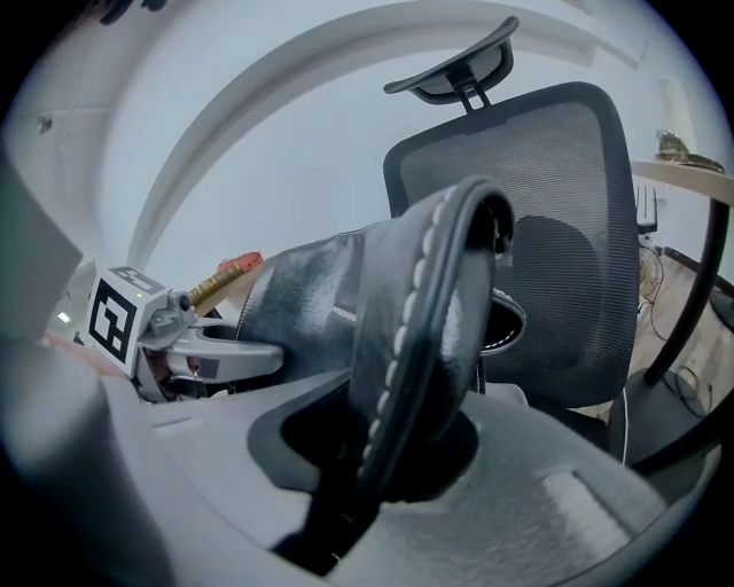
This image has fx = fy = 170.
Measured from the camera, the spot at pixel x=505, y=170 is 216 mm away.
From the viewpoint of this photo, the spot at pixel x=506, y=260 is 219 mm away.
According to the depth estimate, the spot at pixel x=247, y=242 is 705 mm from the camera.
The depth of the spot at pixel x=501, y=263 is 222 mm.
